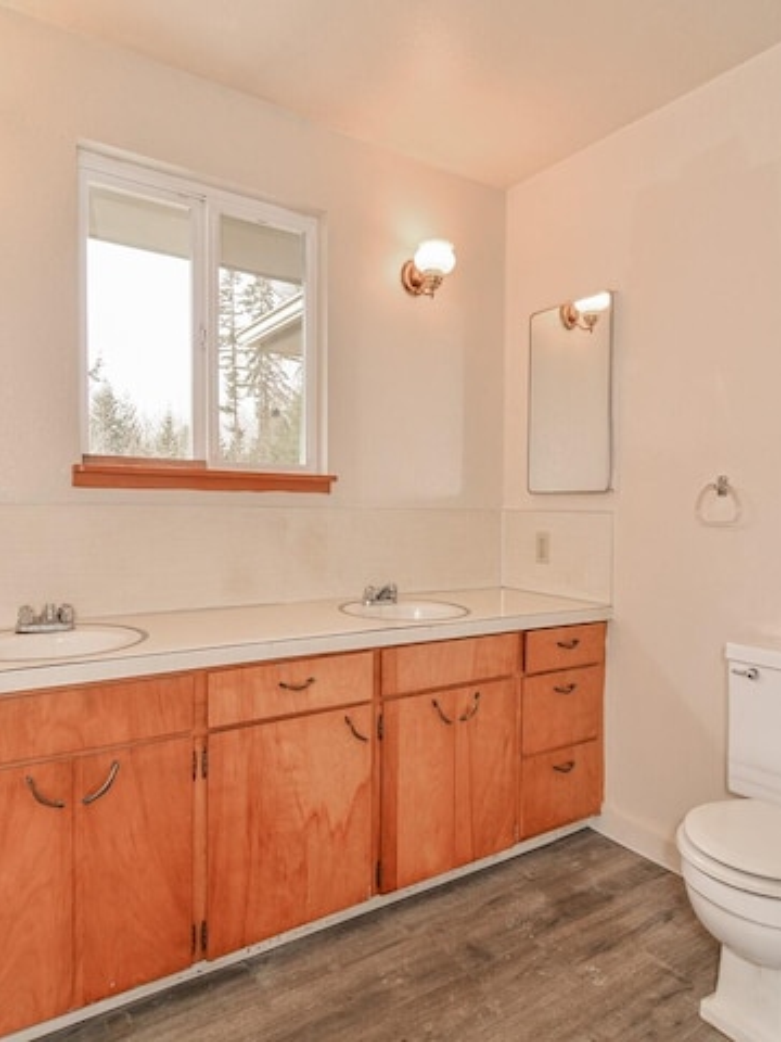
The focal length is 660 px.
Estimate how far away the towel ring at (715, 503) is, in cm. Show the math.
Endpoints: (718, 474), (718, 527)
True span ~ 16.6 cm
Apparent span = 527 - 474 = 53 px
Depth = focal length * true span / apparent span = 660 * 16.6 / 53 = 206.7 cm
